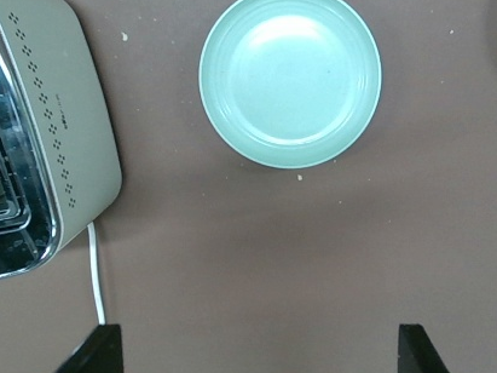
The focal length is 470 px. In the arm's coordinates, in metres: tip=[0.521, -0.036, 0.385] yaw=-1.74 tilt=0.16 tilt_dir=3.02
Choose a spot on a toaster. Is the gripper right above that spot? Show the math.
Toaster: at (1, 87)
Going straight down, the gripper lands at: (279, 126)
Offset right in the picture ≈ -0.204 m
Offset up in the picture ≈ 0.068 m
Picture right, in the arm's axes = (cos(yaw), sin(yaw)) = (cos(-1.74), sin(-1.74)) = (-0.168, -0.986)
Picture up, in the arm's axes = (-sin(yaw), cos(yaw)) = (0.986, -0.168)
Move = offset right × picture right + offset up × picture up = -0.204 × (-0.168, -0.986) + 0.068 × (0.986, -0.168) = (0.101, 0.190) m
New position = tip + move = (0.521, -0.036) + (0.101, 0.190) = (0.622, 0.154) m
Length of the move = √(0.101² + 0.190²) = 0.215 m
Lined up (within 0.02 m)? 0.215 ≥ 0.02, so no
